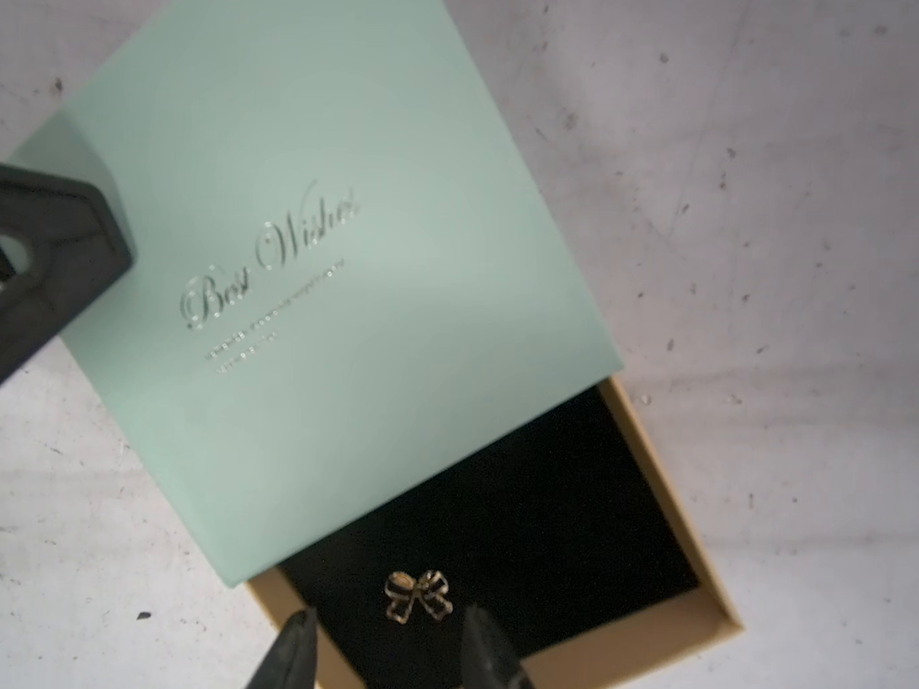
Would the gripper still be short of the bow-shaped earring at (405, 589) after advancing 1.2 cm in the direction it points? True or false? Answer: True.
